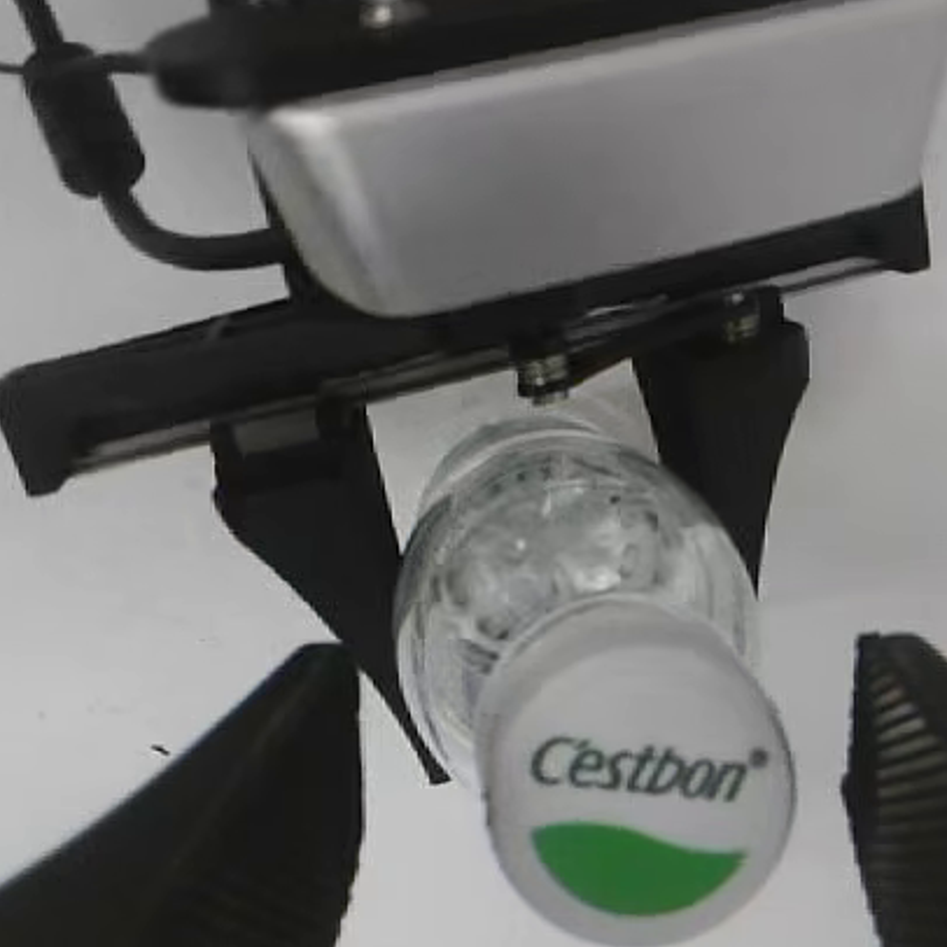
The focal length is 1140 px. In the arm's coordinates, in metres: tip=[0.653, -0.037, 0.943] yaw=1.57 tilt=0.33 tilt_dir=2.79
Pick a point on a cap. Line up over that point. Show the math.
Cap: at (637, 784)
Spot straight below the gripper: (615, 724)
Error right in the picture ≈ 0.000 m
Error up in the picture ≈ 0.002 m
Picture right, in the arm's axes = (cos(yaw), sin(yaw)) = (cos(1.57), sin(1.57)) = (0.001, 1.000)
Picture up, in the arm's axes = (-sin(yaw), cos(yaw)) = (-1.000, 0.001)
Move = error right · picture right + error up · picture up = 0.000 · (0.001, 1.000) + 0.002 · (-1.000, 0.001) = (-0.002, 0.000) m
New position = tip + move = (0.653, -0.037) + (-0.002, 0.000) = (0.651, -0.037) m
Distance to move = √((-0.002)² + 0.000²) = 0.002 m
Lined up already (within 0.02 m)? 0.002 < 0.02, so yes
